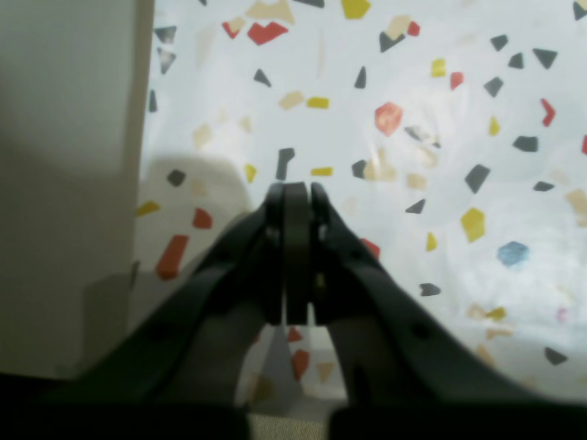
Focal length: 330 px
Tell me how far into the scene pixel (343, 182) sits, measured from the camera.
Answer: 146 millimeters
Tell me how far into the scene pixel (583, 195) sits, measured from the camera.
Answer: 143 millimeters
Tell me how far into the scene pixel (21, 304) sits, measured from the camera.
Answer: 152 millimeters
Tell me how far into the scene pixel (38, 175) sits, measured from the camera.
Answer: 148 millimeters
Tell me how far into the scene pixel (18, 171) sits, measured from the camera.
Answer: 148 millimeters
